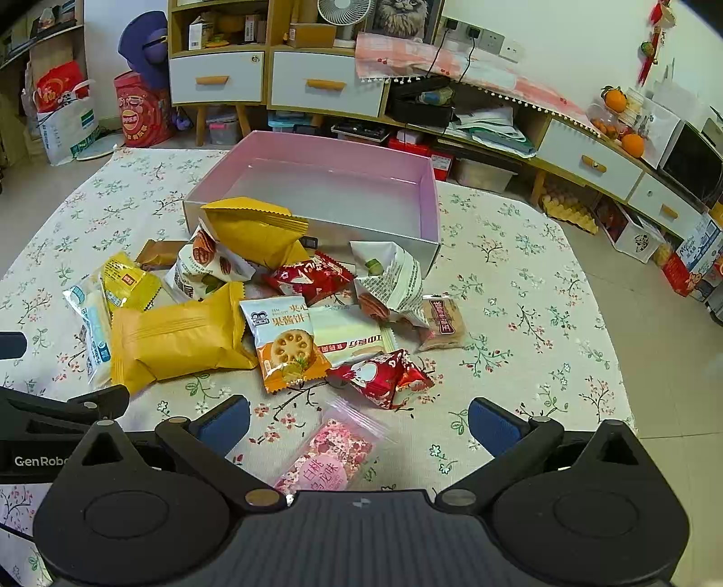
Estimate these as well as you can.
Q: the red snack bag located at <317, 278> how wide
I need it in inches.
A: about 1.4 inches
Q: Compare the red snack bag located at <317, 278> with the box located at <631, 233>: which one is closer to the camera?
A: the red snack bag
